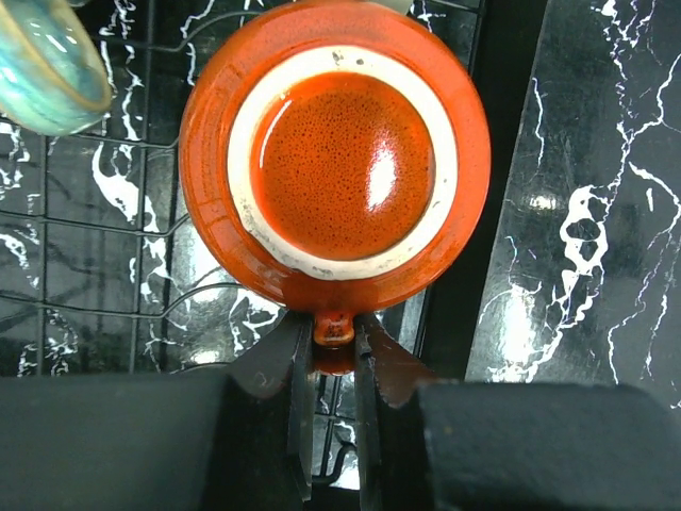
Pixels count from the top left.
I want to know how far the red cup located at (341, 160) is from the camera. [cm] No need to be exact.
9 centimetres.
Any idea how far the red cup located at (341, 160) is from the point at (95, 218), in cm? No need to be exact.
15 centimetres.
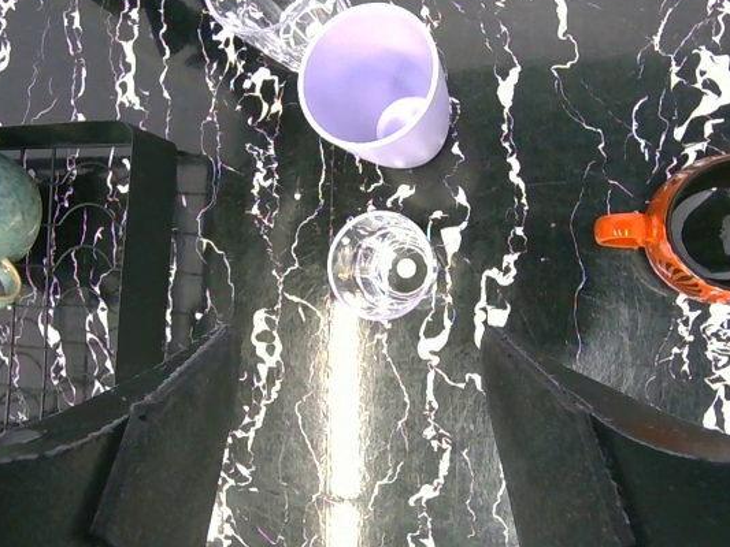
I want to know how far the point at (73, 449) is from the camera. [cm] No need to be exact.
7 centimetres.
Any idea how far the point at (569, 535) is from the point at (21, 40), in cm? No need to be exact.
61 centimetres.
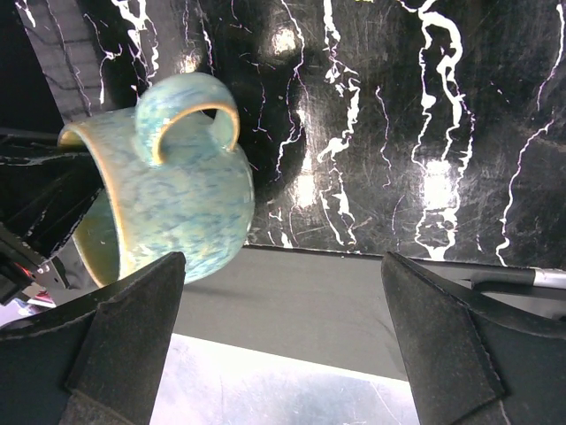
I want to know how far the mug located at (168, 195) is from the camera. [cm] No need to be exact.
16 centimetres.
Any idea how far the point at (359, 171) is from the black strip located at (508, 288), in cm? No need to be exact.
12 centimetres.
